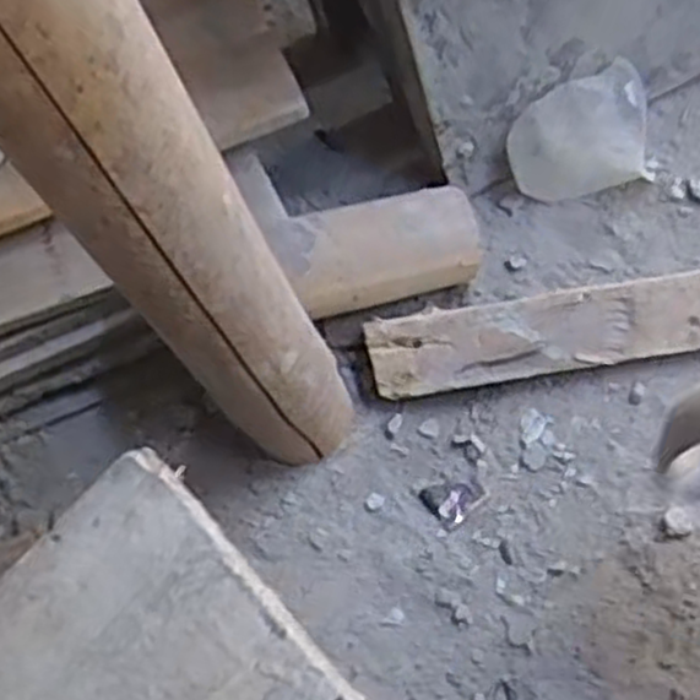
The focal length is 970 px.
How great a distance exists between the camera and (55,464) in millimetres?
714

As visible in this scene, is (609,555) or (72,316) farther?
(72,316)

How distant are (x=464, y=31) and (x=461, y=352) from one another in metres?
0.21

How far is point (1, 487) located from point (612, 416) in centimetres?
42.7

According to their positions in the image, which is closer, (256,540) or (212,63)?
(256,540)

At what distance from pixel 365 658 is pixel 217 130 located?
36.6 cm

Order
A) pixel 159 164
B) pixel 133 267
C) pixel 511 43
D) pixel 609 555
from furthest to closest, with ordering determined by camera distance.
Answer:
pixel 511 43 > pixel 609 555 > pixel 133 267 > pixel 159 164

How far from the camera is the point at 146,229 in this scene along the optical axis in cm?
42.4

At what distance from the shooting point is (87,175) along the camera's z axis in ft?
1.27

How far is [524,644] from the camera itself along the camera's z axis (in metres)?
0.60

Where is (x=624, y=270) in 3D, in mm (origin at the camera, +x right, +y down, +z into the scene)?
(206, -60, 708)

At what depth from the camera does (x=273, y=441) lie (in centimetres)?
64.9

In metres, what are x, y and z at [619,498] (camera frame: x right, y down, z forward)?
(0.181, 0.099, 0.628)

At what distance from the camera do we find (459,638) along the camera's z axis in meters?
0.61

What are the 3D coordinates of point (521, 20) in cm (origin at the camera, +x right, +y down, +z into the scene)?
(11.9, -22.6, 66.5)

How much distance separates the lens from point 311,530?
2.153ft

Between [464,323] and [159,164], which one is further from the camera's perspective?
[464,323]

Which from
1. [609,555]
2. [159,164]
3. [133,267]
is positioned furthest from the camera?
[609,555]

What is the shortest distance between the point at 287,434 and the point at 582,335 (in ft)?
0.69

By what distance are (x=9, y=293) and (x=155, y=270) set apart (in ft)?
0.86

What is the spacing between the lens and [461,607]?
2.017 ft

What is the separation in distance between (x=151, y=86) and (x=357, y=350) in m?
0.35

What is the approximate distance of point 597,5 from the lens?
2.238ft
